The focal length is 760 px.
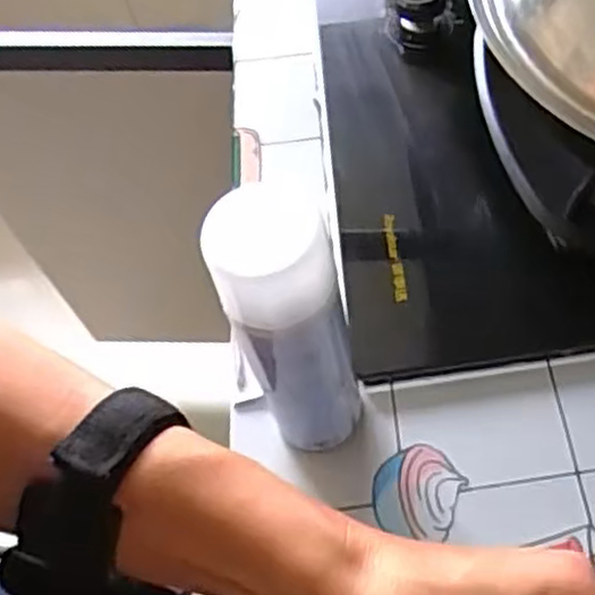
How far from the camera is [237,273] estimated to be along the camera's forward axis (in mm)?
310

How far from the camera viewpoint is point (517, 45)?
38.6cm

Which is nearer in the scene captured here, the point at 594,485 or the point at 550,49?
the point at 550,49

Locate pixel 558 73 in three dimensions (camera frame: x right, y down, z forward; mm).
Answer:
(137, -118, 374)

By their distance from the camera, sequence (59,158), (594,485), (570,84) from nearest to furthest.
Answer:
(570,84), (594,485), (59,158)

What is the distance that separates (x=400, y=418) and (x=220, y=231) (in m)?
0.207

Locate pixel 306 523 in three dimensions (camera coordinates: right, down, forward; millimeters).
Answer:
(5, 73, 270)

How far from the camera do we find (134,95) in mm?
805

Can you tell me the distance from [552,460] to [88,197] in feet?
2.025

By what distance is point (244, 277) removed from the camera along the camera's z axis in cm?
30.9

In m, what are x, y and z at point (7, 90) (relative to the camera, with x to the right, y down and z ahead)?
(-0.297, -0.219, 0.823)

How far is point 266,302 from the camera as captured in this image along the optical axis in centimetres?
31.8

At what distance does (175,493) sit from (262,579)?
4.1 centimetres

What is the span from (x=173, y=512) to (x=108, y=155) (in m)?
0.633

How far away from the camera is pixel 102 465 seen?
0.924 ft

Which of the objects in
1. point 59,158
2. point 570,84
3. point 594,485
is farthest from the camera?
point 59,158

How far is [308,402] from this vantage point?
412mm

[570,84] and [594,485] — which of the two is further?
[594,485]

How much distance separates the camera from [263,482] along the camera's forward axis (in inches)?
11.06

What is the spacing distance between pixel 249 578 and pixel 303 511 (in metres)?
0.027

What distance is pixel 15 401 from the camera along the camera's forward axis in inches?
11.66

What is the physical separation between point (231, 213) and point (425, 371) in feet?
0.675
